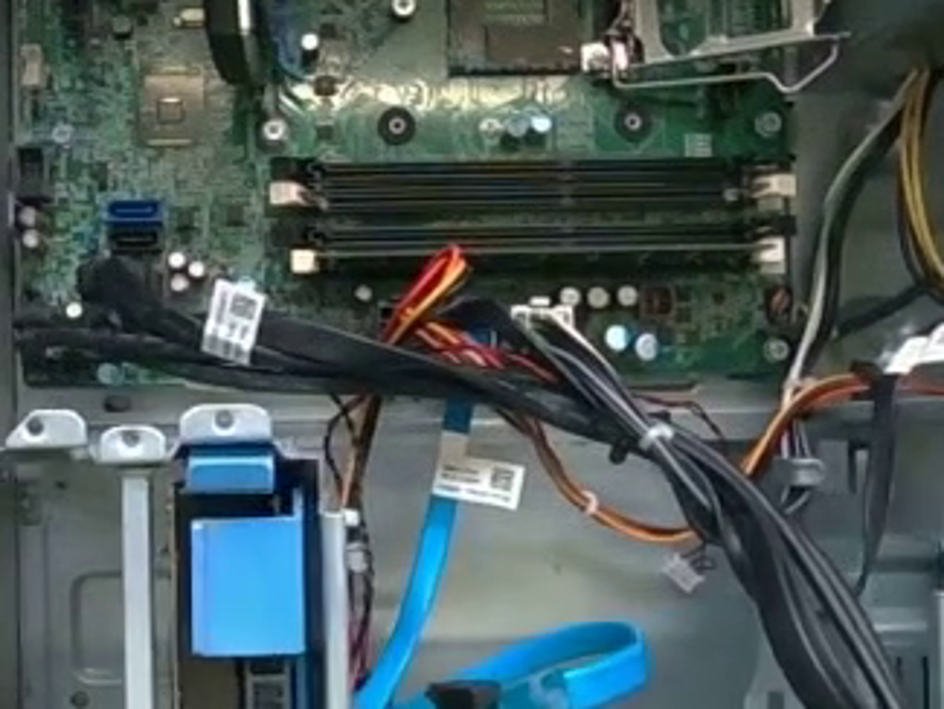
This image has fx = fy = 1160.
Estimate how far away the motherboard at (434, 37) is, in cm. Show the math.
Actual span ≈ 24.6 cm
Edge pixels: (15, 37), (820, 37)
Span in the image = 820 − 15 = 805 px
Depth = focal length × actual span ÷ span in the image = 1160 × 24.6 ÷ 805 = 35.4 cm
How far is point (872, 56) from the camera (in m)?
0.346
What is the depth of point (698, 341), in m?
0.364
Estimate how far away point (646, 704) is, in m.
0.377
